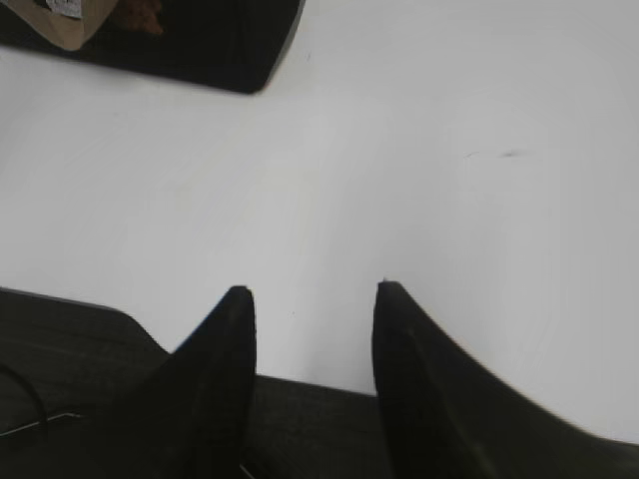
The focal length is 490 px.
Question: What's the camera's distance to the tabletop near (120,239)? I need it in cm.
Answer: About 33.6 cm.

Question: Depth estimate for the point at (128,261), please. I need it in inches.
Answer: Its depth is about 13.0 in.

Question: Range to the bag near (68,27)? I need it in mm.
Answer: About 338 mm.

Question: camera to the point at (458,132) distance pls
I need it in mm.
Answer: Maybe 366 mm.

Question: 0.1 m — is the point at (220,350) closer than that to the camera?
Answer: Yes

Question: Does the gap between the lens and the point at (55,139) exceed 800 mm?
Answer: No

